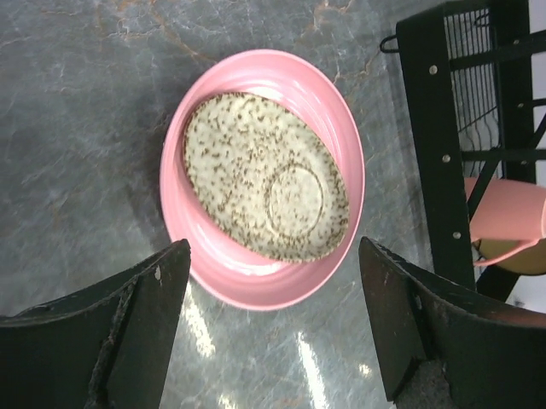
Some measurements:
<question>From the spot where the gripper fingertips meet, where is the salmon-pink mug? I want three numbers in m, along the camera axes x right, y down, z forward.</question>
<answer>[0.278, -0.010, 0.244]</answer>
